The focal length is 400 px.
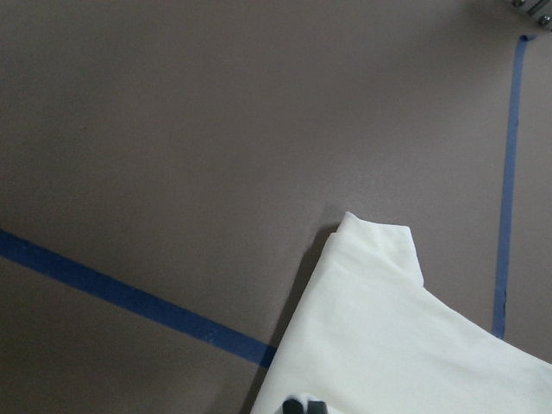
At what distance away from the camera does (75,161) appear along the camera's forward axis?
0.195 metres

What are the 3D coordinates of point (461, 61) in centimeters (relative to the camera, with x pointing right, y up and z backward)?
(15.5, 12.4, -33.5)

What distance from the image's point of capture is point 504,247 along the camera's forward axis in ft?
0.915

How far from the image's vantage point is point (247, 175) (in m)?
0.225

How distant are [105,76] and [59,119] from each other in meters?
0.035

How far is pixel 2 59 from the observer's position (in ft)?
0.657

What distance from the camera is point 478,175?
29.5 cm

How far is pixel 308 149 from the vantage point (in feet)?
0.811

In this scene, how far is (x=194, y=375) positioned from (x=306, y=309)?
64mm

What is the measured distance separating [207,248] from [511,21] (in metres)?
0.376

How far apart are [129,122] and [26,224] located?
0.233 feet

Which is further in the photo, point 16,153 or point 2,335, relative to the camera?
point 16,153

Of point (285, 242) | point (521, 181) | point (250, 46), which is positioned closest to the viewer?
point (285, 242)

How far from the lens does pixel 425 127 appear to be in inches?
11.52

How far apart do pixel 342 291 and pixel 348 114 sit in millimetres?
121

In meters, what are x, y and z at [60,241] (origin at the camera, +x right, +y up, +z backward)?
(-0.097, -0.014, -0.180)

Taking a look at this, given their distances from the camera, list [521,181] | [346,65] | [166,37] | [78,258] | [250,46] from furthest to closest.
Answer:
[521,181], [346,65], [250,46], [166,37], [78,258]

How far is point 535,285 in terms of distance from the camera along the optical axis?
0.277m

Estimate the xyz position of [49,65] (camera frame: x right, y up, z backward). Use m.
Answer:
(-0.118, 0.075, -0.208)

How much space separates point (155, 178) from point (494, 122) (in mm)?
271

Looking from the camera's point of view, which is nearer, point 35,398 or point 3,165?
point 35,398

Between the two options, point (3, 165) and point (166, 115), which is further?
point (166, 115)

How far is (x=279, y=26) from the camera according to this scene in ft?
0.902
